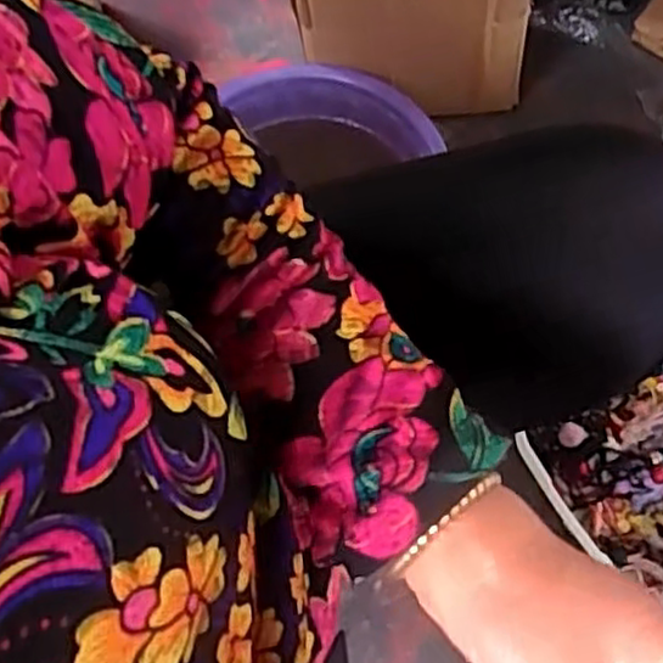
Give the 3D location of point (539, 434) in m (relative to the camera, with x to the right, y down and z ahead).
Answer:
(0.182, 0.087, 0.717)

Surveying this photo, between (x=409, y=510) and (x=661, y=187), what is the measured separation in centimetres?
21.6

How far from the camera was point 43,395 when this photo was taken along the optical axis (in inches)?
8.32

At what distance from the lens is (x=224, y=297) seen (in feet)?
1.057

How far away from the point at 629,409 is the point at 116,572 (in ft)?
1.974

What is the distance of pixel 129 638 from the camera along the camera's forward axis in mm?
235

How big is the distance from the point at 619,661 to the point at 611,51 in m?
0.800

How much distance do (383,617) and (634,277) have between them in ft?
1.576

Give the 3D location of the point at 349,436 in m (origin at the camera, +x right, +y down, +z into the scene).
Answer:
(0.008, 0.036, 0.305)

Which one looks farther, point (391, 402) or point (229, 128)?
point (229, 128)

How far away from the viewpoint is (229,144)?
1.102 ft

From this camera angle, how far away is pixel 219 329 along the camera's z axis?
321mm

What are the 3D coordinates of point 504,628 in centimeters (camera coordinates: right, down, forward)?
(5.8, 9.5, 28.0)

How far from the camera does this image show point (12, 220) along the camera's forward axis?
235mm

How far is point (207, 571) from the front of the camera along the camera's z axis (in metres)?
0.257

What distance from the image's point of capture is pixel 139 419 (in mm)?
238

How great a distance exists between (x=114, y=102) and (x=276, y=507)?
7.76 inches

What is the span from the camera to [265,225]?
1.085 ft

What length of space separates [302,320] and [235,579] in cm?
9.2
